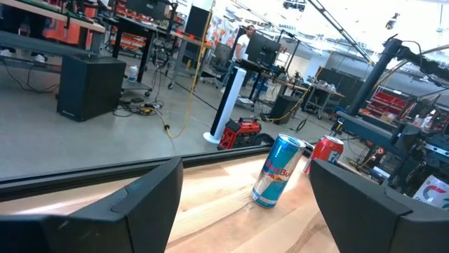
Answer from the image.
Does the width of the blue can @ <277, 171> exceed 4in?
no
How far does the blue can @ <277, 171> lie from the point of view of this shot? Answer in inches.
15.4in
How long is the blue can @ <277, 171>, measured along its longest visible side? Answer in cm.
13.7cm
